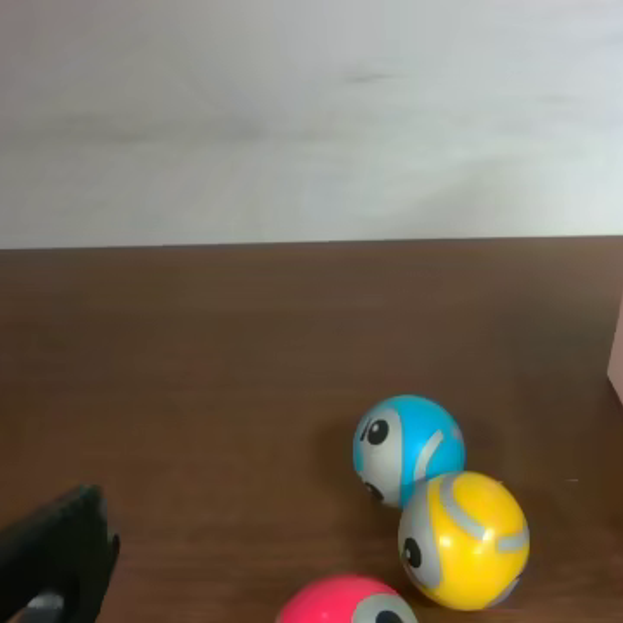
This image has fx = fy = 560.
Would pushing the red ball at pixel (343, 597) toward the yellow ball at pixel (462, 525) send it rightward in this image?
Yes
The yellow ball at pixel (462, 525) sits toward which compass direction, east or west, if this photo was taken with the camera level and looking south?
West
